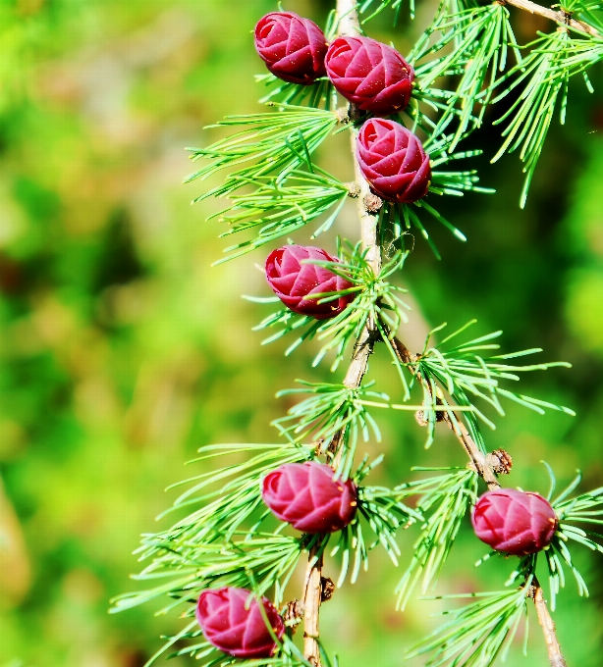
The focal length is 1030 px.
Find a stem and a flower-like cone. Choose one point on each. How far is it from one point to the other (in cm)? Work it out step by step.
Stem: at (453, 426), depth ≈ 15.7 cm
Flower-like cone: at (310, 497), depth ≈ 14.3 cm
Gap in the image plane ≈ 2.3 cm
Depth gap = 15.7 - 14.3 = 1.4 cm
Straight-line distance = √(gap in the image plane² + depth gap²) = √(2.3² + 1.4²) = 2.7 cm
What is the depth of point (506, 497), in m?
0.15
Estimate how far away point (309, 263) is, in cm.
15.1
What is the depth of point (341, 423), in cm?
15.0
